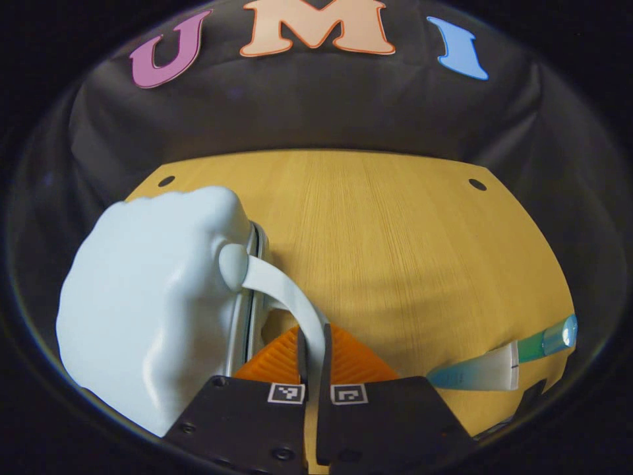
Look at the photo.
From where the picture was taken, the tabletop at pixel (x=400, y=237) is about 308 mm away.
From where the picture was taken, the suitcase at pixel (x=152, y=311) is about 96 mm away.
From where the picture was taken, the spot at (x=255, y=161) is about 503 mm away.
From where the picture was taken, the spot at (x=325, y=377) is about 76 mm away.
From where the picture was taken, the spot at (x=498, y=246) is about 284 mm away.
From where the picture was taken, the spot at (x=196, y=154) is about 536 mm away.
